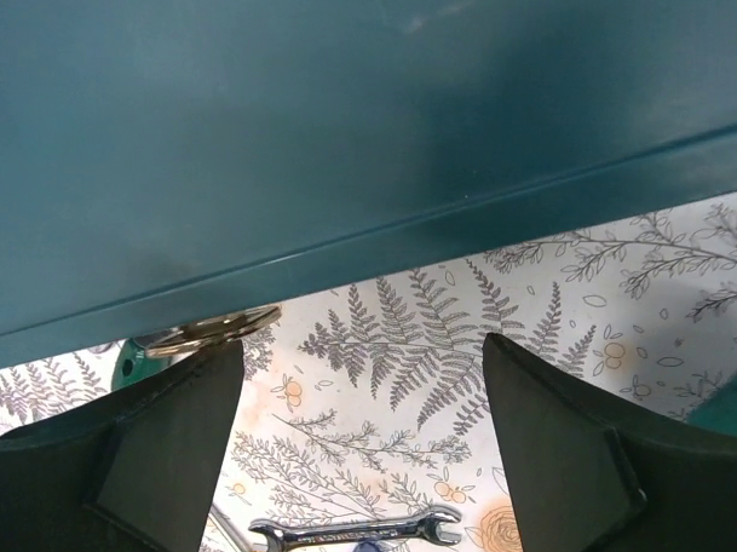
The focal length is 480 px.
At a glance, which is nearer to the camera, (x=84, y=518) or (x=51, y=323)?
(x=84, y=518)

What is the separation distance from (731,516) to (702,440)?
0.061ft

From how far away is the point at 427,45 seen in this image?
0.240 feet

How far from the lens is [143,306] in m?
0.10

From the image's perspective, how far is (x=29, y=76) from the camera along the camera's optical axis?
0.10 m

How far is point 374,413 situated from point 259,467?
95mm

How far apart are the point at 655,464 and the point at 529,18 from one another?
0.06 metres

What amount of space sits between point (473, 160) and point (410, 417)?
0.711ft

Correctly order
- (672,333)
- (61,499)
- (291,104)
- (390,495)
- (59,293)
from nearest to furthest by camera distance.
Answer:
(61,499) < (291,104) < (59,293) < (672,333) < (390,495)

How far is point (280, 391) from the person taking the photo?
290 millimetres

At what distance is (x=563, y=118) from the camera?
0.230 feet

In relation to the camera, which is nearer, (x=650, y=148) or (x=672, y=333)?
(x=650, y=148)

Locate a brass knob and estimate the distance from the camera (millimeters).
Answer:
(211, 333), 141 millimeters

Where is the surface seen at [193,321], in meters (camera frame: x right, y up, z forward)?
(-0.035, -0.009, 0.095)

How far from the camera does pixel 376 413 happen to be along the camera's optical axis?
10.78 inches

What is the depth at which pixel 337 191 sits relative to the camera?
0.272 ft

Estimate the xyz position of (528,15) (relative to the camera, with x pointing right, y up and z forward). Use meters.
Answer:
(0.023, 0.037, 0.068)

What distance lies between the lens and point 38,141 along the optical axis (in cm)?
9.8
